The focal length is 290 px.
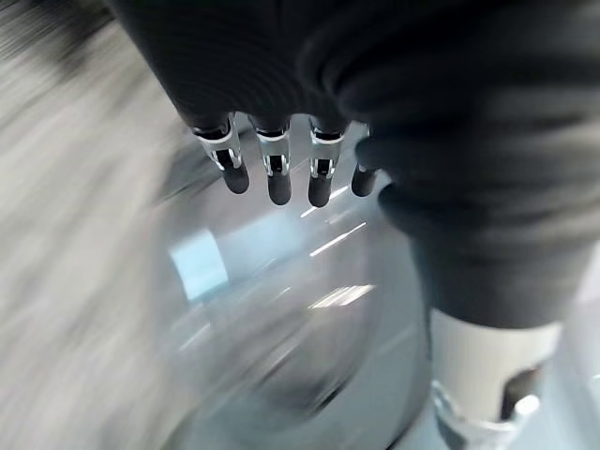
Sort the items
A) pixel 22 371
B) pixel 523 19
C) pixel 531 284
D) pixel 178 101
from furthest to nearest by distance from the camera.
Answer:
1. pixel 22 371
2. pixel 178 101
3. pixel 531 284
4. pixel 523 19

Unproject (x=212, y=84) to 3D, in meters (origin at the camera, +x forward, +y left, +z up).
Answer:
(0.075, 0.024, 0.040)

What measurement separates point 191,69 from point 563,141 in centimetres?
7.7

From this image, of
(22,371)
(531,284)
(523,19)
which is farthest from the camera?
(22,371)

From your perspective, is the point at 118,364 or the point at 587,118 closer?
the point at 587,118

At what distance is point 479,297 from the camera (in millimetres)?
64

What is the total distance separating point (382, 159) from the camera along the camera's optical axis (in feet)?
0.220

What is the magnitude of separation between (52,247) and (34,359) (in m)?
0.204

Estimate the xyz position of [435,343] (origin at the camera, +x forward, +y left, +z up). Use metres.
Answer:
(0.075, -0.033, -0.026)

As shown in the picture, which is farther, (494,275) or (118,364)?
(118,364)

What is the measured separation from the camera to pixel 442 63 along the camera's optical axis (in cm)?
4.7

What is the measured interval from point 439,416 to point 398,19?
91 mm

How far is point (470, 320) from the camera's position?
6.7 centimetres

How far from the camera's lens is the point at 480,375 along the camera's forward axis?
2.64 inches

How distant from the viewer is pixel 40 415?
45.8 centimetres

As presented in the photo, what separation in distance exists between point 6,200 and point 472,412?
30.34 inches

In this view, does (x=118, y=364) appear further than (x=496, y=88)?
Yes

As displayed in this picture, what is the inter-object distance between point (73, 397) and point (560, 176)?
26.82 inches

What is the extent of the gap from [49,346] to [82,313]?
71 mm

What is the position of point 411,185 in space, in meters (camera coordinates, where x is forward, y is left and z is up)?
(0.064, -0.023, 0.012)

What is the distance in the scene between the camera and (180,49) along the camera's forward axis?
0.214 feet

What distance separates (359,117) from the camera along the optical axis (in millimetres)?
65

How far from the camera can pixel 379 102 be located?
0.059 metres
